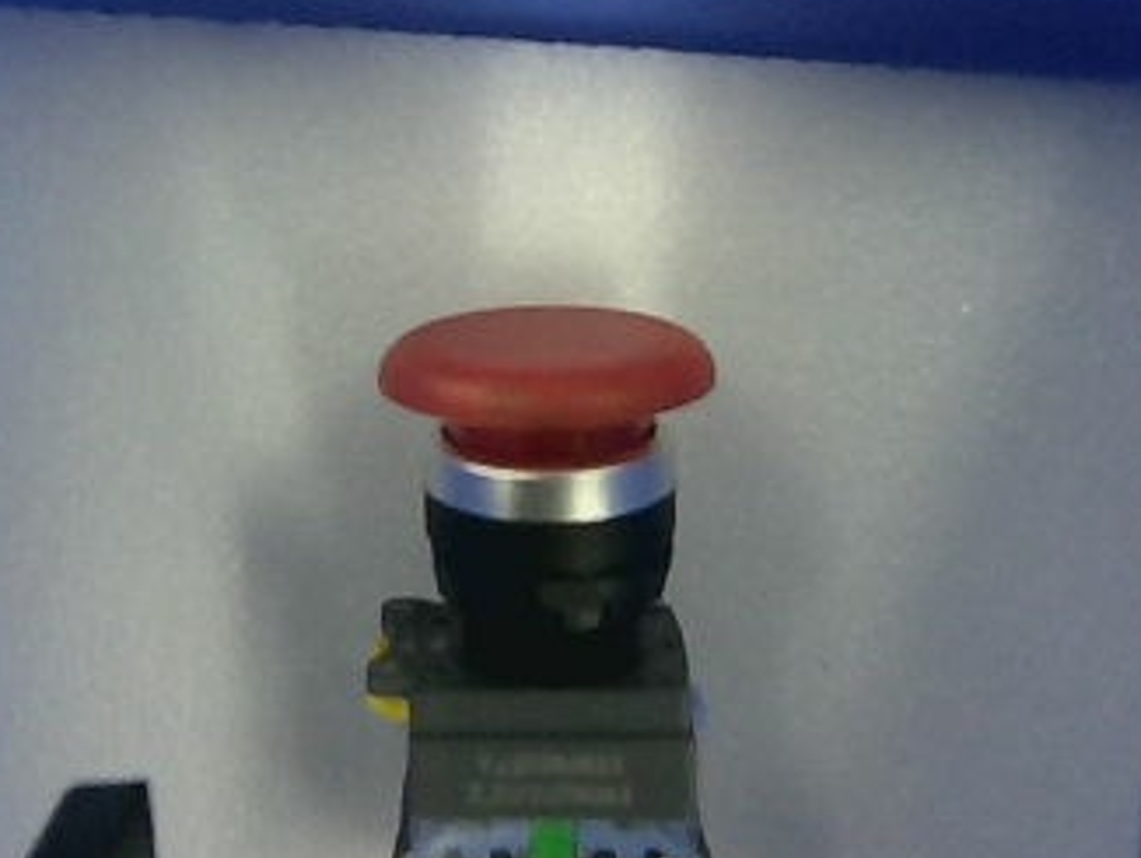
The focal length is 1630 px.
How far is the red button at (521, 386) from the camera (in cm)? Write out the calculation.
Actual size ≈ 4.1 cm
Edge pixels: (379, 386), (712, 386)
Size in pixels = 712 − 379 = 333 px
Distance from the camera = focal length × actual size ÷ size in pixels = 1630 × 4.1 ÷ 333 = 20.1 cm
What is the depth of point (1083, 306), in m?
0.212
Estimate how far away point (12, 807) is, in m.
0.217
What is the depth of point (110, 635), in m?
0.215
